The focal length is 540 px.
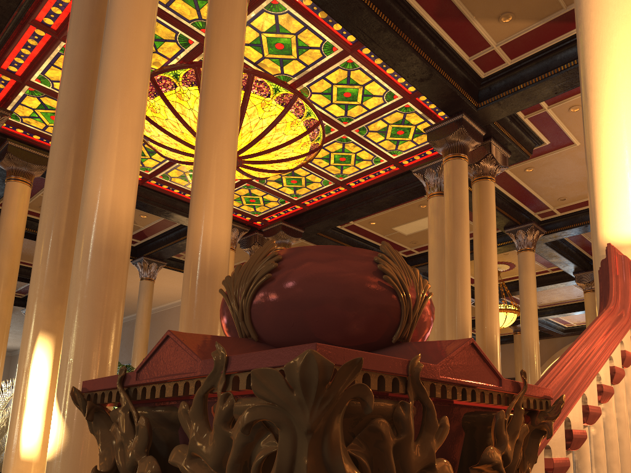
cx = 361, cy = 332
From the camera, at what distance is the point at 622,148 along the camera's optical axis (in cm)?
213

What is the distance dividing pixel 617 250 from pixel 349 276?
167cm

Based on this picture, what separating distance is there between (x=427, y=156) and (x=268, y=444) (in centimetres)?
936

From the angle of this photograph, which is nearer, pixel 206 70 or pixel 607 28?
pixel 607 28

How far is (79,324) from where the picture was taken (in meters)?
3.46

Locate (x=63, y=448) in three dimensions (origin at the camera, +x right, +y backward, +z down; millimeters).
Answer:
(-1804, -3306, 721)

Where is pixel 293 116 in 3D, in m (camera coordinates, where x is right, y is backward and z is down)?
(-0.97, -7.67, -3.09)

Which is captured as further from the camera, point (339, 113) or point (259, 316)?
point (339, 113)

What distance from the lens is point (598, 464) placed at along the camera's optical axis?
5.01 feet

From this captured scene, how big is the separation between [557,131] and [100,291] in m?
7.49

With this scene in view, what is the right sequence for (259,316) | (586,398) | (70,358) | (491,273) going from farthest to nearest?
(491,273)
(70,358)
(586,398)
(259,316)

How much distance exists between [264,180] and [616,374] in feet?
30.6

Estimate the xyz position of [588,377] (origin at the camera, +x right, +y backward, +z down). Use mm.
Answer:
(626, -1447, 124)

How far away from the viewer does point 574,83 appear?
271 inches

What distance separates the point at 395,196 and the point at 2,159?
6.48m

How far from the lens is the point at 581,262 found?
14.1m

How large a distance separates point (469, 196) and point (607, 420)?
896cm

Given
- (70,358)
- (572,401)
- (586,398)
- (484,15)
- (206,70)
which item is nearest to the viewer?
(572,401)

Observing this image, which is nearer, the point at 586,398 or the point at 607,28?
the point at 586,398

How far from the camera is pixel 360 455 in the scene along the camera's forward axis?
48 centimetres

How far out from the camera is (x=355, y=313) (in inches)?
24.2

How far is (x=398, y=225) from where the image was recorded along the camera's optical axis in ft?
40.0

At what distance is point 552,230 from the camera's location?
11.8 metres
